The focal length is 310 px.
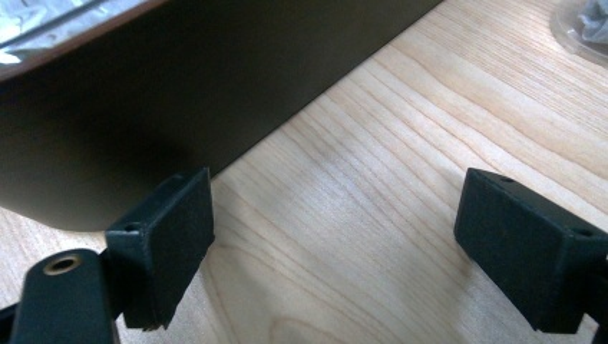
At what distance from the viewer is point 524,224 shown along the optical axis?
6.5cm

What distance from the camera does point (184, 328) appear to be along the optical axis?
8.8cm

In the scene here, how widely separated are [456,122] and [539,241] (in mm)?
69

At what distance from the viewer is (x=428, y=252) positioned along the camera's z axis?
0.319ft

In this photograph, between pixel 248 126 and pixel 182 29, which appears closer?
pixel 182 29

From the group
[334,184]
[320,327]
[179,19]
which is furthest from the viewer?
[334,184]

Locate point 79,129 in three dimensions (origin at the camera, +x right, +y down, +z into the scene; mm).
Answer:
(-45, -8, 62)

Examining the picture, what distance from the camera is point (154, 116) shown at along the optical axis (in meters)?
0.07

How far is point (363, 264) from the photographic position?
0.314 ft

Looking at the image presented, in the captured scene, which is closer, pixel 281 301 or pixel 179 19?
pixel 179 19

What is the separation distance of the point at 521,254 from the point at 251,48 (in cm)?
7.9

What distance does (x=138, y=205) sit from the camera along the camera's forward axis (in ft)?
0.21

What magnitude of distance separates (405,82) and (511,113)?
0.141 ft

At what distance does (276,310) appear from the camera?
9.0cm

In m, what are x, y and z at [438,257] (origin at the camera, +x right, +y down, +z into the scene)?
(0.042, 0.027, 0.097)

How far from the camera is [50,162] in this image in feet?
0.21

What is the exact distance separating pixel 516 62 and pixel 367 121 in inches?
2.98

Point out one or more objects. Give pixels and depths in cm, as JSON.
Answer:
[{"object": "cup", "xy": [584, 25], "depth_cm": 14.1}, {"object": "dark box wall", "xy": [179, 92], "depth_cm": 7.4}]
